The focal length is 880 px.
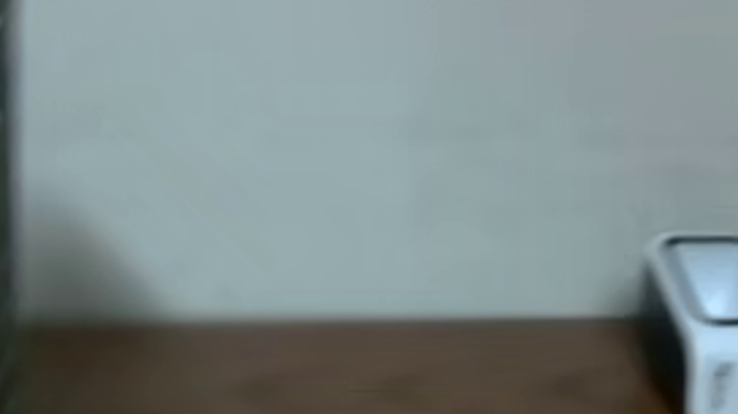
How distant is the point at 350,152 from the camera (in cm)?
63.6

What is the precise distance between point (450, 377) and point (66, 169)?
11.96 inches

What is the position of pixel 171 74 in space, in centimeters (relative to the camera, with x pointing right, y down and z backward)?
(-13.2, -8.9, -61.9)

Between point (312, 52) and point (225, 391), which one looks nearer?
point (225, 391)

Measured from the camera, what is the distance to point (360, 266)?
66.3cm

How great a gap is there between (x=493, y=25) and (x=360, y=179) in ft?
0.471

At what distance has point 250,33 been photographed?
611 millimetres

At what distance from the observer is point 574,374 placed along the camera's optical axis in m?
0.590

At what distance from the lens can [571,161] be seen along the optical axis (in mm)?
640

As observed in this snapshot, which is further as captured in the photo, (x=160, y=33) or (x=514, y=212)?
(x=514, y=212)

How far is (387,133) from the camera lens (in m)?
0.632

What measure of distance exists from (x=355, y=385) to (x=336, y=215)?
133 millimetres

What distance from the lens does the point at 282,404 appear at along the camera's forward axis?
55.7 centimetres

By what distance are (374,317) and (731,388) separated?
0.889 feet

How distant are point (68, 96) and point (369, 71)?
204 mm

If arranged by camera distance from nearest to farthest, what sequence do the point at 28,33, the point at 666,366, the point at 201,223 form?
the point at 666,366 → the point at 28,33 → the point at 201,223

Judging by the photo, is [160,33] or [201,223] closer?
[160,33]

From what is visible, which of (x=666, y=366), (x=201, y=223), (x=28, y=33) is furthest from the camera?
(x=201, y=223)

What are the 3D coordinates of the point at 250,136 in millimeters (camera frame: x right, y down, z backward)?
(-82, -49, -632)

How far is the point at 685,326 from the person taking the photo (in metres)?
0.519

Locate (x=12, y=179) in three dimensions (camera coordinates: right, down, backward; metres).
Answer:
(-0.130, -0.009, -0.337)

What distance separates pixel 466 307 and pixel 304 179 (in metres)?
0.158

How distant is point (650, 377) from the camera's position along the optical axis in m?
0.586
